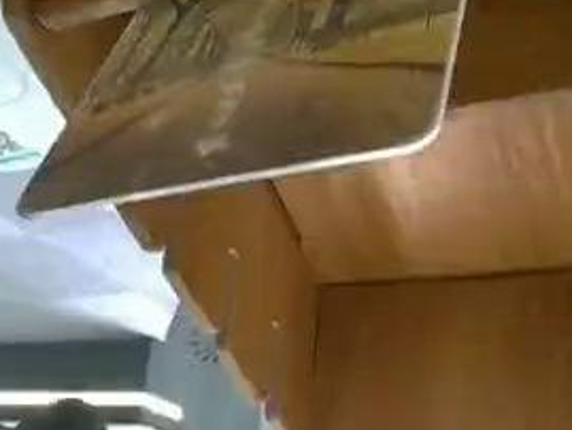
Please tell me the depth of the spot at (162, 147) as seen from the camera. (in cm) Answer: The spot at (162, 147) sits about 11.3 centimeters away.
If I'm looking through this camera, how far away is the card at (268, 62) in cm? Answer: The depth is 11.8 centimeters.
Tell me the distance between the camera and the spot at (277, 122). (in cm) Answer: Around 10.7 centimeters.
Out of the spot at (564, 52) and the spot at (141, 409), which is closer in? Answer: The closer one is the spot at (564, 52).
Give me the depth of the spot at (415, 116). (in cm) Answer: Estimated at 9.7 centimeters.
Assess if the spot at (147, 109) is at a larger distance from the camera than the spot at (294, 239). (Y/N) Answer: N
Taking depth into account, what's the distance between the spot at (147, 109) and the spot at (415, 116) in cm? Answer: They're about 4.0 centimeters apart.
